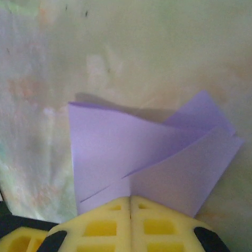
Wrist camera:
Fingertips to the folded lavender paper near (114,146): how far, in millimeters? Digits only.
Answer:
28
